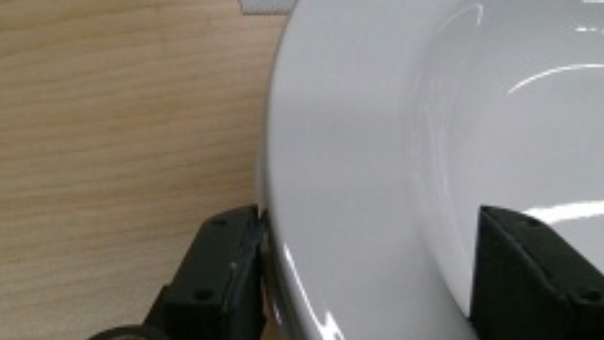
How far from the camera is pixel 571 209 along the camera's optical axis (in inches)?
5.58

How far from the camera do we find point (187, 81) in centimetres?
17.7

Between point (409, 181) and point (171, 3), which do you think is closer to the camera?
point (409, 181)

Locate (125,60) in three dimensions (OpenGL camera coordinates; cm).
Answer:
(-5.4, 3.3, -17.8)

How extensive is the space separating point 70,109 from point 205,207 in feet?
0.16

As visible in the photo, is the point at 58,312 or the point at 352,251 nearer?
the point at 352,251

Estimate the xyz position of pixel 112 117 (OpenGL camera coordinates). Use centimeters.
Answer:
(-5.4, 1.5, -16.4)

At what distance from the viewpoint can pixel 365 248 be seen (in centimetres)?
8.8

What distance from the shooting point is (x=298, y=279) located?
0.269 feet

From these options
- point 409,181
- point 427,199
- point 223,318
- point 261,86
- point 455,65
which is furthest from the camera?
point 261,86

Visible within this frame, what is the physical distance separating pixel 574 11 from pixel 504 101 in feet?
0.12

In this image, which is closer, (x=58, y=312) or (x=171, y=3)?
(x=58, y=312)

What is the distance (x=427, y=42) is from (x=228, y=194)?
6.7cm

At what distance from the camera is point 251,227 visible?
90mm

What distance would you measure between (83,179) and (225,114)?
0.04 m

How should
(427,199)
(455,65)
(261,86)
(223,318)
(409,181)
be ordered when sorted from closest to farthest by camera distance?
(223,318)
(409,181)
(427,199)
(455,65)
(261,86)

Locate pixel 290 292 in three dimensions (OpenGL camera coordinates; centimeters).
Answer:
(-0.2, -1.8, -8.2)

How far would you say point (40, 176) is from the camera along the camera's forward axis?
14.9 centimetres

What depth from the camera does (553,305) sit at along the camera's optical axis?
0.215 feet

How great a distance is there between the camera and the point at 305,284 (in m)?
0.08

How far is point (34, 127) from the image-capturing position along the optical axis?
0.16 metres

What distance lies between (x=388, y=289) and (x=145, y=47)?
0.13m

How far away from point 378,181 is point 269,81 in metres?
0.03
